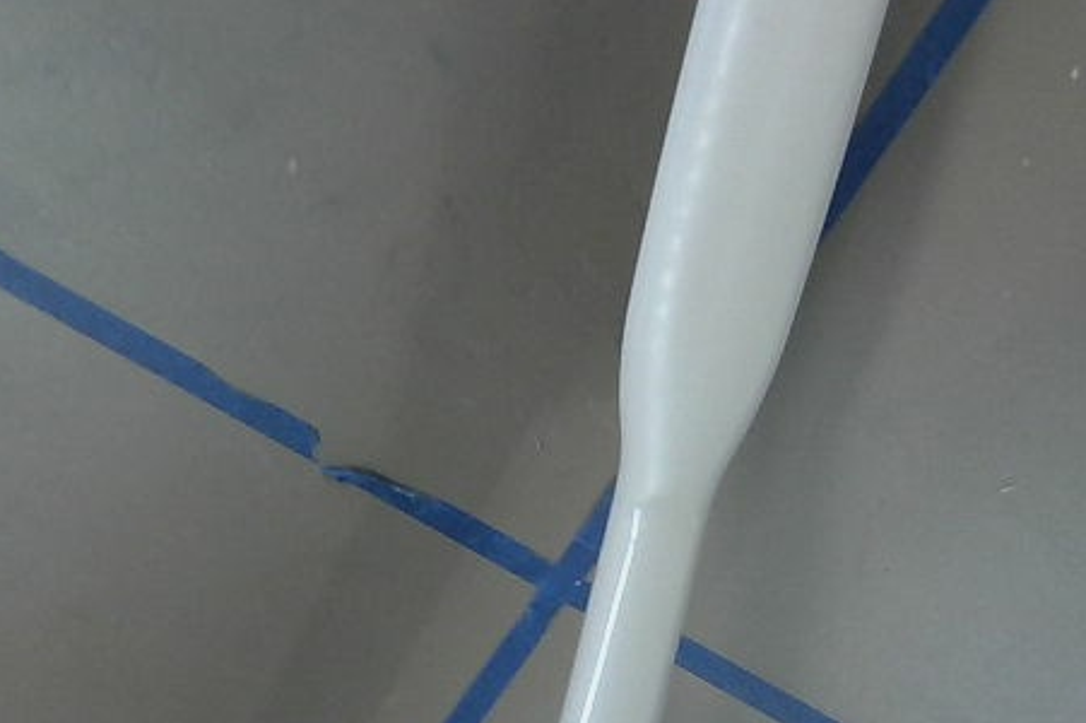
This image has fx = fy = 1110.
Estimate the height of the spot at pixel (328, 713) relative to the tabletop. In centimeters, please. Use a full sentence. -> Measured up from the tabletop, the spot at pixel (328, 713) is at 0.0cm.
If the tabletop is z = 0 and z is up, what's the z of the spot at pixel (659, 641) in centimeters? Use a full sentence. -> Relative to the tabletop, the height of the spot at pixel (659, 641) is 6.4cm.
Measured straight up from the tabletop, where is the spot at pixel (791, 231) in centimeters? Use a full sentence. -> The spot at pixel (791, 231) is 5.4cm above the tabletop.
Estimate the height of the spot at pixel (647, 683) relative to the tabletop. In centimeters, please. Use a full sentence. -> Relative to the tabletop, the height of the spot at pixel (647, 683) is 6.7cm.
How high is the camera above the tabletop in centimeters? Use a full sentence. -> The camera is 29.8cm above the tabletop.
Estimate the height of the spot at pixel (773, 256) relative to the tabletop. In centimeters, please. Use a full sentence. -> The spot at pixel (773, 256) is 5.4cm above the tabletop.
